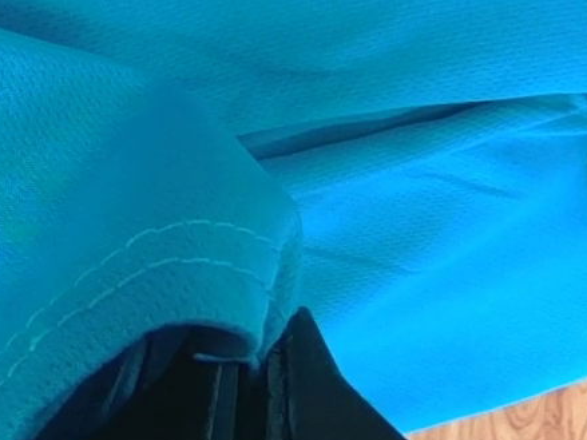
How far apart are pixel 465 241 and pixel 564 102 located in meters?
0.043

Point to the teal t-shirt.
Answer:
[8,46]

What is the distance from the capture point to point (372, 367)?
0.244 m

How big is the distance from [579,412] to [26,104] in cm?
22.1

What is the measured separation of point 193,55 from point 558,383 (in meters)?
0.158

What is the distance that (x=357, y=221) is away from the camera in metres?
0.216

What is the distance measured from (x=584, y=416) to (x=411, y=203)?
4.93 inches

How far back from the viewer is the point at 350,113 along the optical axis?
0.645 ft

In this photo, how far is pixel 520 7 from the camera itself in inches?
7.59

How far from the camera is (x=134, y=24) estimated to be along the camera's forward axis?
0.569ft

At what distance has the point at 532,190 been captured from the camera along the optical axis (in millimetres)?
230

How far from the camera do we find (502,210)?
9.02 inches

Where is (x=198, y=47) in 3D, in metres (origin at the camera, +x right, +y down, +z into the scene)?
(-0.020, -0.036, 0.180)

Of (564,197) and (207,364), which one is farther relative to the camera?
(564,197)

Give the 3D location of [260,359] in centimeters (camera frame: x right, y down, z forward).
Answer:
(-0.5, 1.8, 11.5)

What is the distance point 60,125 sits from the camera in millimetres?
152
